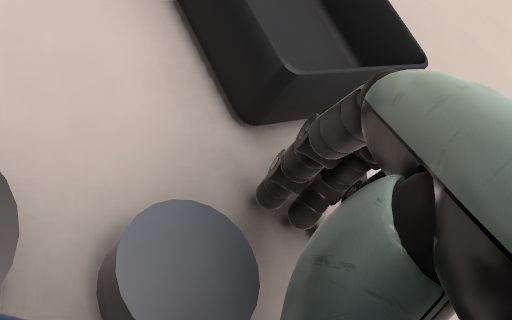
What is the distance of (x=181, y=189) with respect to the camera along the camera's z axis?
0.669ft

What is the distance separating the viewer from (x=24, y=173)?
17.3cm

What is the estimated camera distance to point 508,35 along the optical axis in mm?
522

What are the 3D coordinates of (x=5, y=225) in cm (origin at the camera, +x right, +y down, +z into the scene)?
(-7.0, 1.8, 13.6)

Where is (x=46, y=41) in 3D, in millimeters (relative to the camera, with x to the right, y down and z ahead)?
(-90, -51, 208)

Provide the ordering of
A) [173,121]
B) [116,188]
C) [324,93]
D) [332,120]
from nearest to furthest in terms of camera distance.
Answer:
1. [332,120]
2. [116,188]
3. [173,121]
4. [324,93]

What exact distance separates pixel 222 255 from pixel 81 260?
0.049 meters

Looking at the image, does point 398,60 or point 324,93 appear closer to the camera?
point 324,93

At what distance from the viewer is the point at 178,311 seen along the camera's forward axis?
15.3cm

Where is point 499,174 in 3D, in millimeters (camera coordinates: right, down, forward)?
(36, 2, 73)

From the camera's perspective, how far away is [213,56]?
245 mm

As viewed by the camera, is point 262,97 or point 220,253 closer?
point 220,253

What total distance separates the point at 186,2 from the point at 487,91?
0.189m

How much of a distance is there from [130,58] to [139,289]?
0.391 ft

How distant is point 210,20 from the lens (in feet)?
0.795

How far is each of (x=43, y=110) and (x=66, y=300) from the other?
0.075 m

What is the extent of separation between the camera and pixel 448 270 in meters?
0.075

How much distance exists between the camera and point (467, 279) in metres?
0.070

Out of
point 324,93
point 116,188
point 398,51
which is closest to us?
point 116,188

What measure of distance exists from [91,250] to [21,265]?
0.023m

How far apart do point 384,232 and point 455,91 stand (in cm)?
3.6

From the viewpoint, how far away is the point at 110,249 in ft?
0.549
